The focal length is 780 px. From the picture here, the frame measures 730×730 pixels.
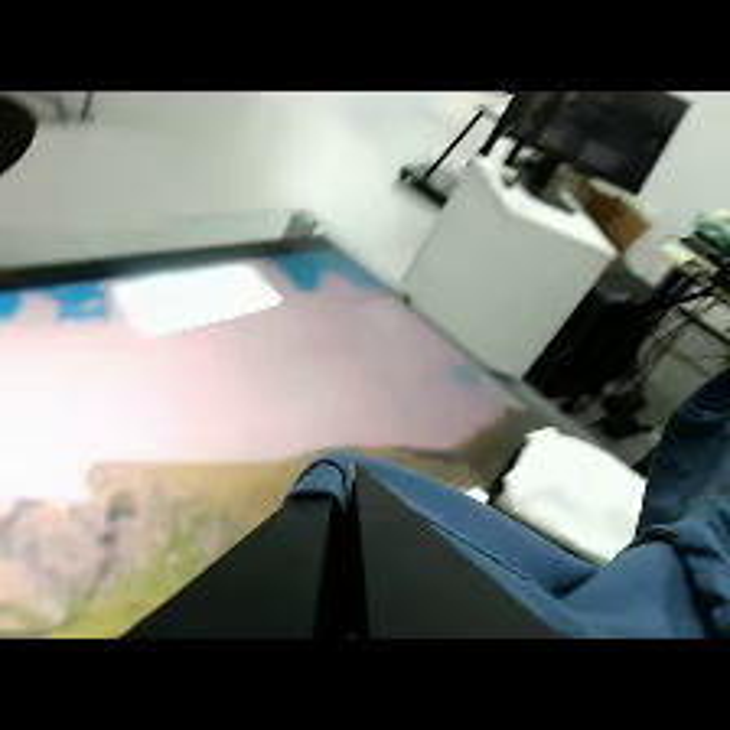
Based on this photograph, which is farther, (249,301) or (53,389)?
(249,301)

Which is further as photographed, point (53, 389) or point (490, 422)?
point (490, 422)

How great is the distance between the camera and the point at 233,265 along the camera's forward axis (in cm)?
123.6

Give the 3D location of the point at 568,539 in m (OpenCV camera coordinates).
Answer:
(0.295, 0.209, 1.012)

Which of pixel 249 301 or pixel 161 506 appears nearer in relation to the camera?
pixel 161 506

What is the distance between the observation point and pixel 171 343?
101.0 cm

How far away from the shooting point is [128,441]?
2.749 feet

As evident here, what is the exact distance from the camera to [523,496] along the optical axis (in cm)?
103.9

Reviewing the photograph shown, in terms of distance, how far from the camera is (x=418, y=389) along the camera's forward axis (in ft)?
3.95

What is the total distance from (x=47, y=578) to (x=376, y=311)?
80.1 centimetres

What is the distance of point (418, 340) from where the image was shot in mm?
1330

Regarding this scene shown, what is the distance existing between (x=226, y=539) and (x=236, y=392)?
24.2cm

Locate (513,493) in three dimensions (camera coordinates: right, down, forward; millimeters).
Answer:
(230, 154, 1039)

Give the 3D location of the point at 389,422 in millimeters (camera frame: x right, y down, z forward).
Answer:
(69, 62, 1094)

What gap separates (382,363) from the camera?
1216 mm

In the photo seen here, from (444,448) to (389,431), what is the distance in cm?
9.1

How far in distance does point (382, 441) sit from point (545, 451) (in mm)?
256

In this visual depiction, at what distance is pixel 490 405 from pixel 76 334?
0.66m

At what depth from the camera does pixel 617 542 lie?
1.04 m

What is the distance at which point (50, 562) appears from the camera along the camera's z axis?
679 mm

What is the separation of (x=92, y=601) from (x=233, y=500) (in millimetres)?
202
